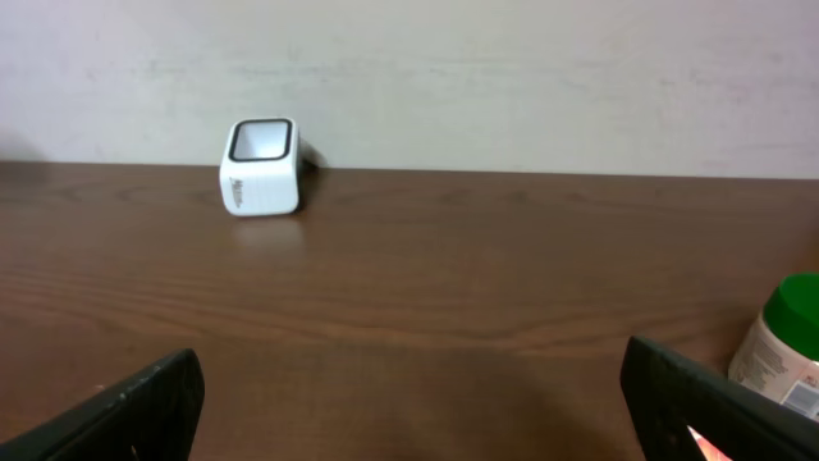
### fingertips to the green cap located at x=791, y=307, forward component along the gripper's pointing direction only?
13.1 cm

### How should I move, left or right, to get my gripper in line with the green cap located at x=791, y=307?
Right

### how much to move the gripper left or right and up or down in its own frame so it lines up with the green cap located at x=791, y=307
22.6 cm right, then 7.2 cm down

